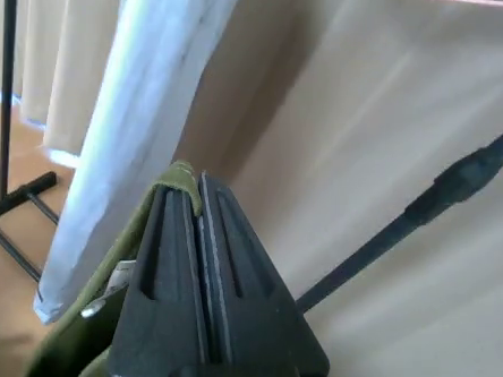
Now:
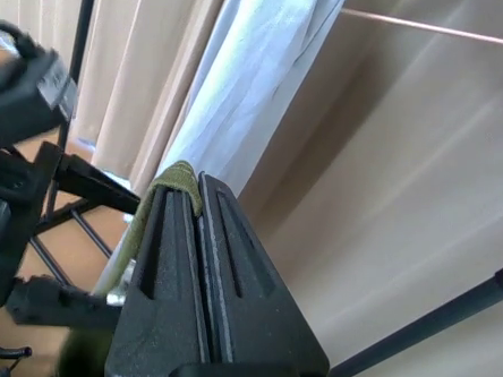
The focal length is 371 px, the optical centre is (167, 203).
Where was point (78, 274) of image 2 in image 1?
[38, 255]
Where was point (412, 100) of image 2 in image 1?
[339, 56]
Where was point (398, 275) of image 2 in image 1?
[339, 225]
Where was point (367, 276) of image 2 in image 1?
[312, 229]
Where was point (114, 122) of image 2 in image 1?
[61, 99]
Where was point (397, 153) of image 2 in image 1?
[329, 109]
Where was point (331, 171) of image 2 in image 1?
[272, 131]
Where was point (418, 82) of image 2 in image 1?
[343, 37]
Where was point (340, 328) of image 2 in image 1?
[293, 281]
